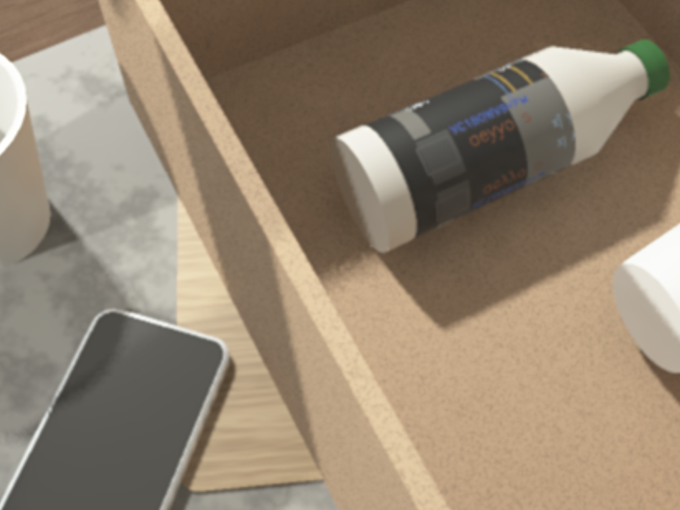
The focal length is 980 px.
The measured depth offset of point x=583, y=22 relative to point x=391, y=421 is 29 cm.
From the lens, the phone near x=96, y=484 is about 44 cm away.
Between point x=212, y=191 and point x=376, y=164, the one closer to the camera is point x=212, y=191.
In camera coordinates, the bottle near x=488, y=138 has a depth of 47 cm.
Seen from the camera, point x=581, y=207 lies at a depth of 52 cm.
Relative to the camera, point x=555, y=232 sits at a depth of 51 cm.
